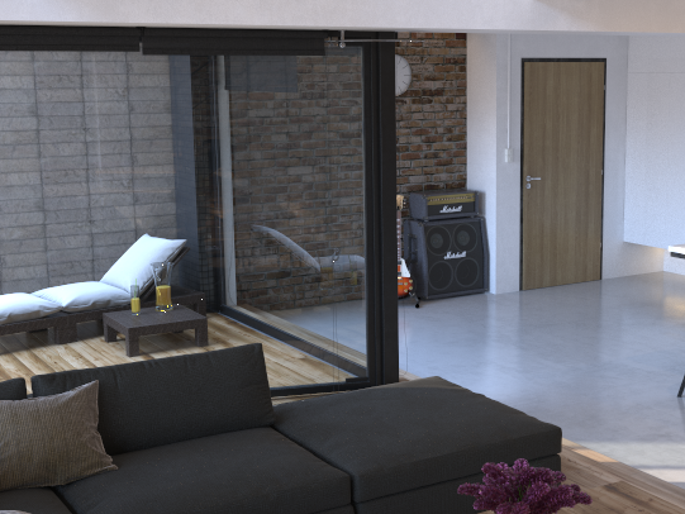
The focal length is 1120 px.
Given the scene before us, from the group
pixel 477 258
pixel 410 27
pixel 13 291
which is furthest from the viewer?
pixel 477 258

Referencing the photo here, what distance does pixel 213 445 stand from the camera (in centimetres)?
454

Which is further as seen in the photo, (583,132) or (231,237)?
(583,132)

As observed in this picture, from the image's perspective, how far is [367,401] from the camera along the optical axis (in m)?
5.04

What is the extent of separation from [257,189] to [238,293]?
0.60 meters

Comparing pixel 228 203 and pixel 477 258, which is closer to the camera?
pixel 228 203

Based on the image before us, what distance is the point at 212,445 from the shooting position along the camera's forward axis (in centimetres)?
454

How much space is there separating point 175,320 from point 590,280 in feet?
17.9

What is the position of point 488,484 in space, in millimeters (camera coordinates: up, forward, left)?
(-691, 3381, -442)

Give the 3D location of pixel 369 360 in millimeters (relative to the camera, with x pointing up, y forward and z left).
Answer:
(-605, 6595, -158)

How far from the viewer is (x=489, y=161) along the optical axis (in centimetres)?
1007

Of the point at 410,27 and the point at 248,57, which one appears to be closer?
the point at 410,27

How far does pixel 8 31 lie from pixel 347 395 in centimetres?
226

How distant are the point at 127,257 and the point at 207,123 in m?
0.85

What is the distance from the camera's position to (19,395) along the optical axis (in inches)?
172

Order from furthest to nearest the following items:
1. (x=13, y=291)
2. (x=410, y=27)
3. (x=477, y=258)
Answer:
1. (x=477, y=258)
2. (x=13, y=291)
3. (x=410, y=27)

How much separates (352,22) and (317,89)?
747mm

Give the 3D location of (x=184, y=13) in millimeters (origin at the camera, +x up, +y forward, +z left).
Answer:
(1107, 5211, 713)

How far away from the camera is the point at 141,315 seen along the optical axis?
6315 millimetres

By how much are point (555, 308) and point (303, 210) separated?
150 inches

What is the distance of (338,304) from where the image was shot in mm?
6525

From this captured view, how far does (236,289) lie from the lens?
640 cm

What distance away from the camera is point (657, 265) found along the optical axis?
11.1m
